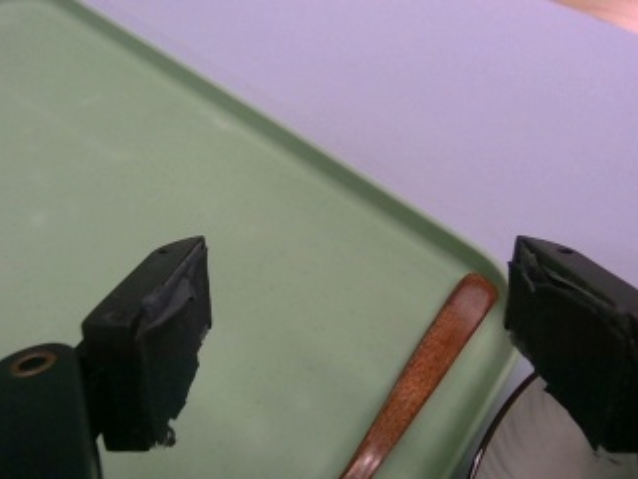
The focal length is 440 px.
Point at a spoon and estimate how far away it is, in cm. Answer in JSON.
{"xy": [423, 376], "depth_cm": 16.5}
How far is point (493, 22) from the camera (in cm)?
29.2
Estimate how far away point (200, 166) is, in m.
0.22
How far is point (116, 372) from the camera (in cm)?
6.5
